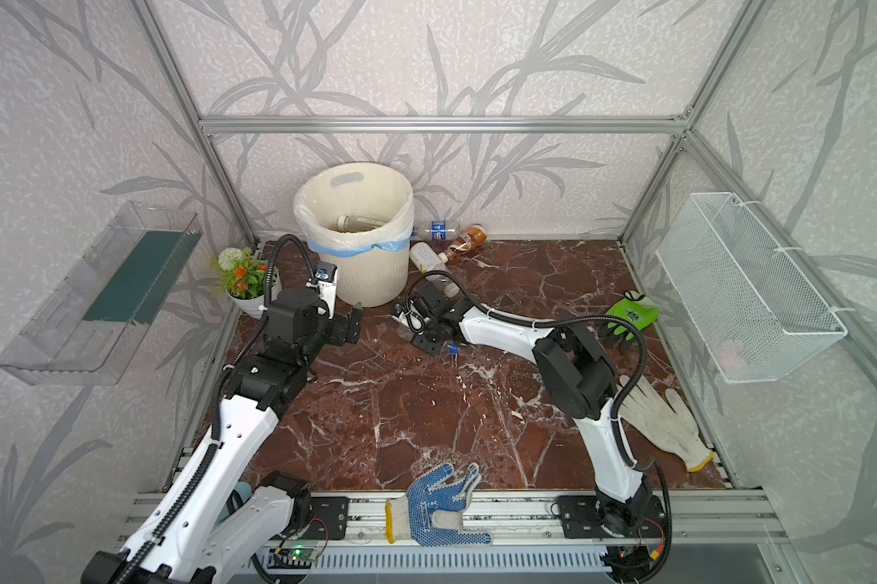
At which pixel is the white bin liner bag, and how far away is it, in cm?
(341, 210), 107.5 cm
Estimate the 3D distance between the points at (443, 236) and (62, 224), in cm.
86.6
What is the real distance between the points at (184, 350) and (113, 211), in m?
0.363
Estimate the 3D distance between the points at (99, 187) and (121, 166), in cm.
7.4
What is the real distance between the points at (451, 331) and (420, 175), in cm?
55.2
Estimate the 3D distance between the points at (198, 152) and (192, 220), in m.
0.335
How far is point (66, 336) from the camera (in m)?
0.634
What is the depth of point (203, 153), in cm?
100.4
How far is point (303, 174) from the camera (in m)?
1.105
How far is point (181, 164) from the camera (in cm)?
93.6
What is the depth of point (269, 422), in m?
0.489
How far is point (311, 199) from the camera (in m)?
0.958
